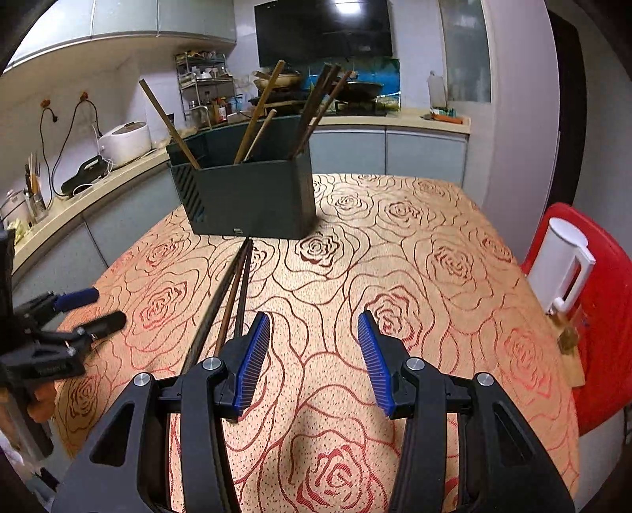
Q1. Can you measure the thin dark chopsticks near (231, 300) to the dark green rectangular utensil box near (253, 197) in millimeters? No need to be exact.
A1. 141

Q2. Which of the dark green rectangular utensil box near (253, 197) and the thin dark chopsticks near (231, 300) is at the front, depth-wise?
A2. thin dark chopsticks

Q3. Estimate the true distance between the surface at (272, 356) and the surface at (114, 341). (Unit: millimeters) No need to be exact.
A3. 201

Q4. Now determine: the surface at (114, 341) or the surface at (339, 223), which is farther from the camera?
A4. surface at (339, 223)

Q5. What depth does the camera see the surface at (234, 206) at in millimeters? No need to be exact.
A5. 328

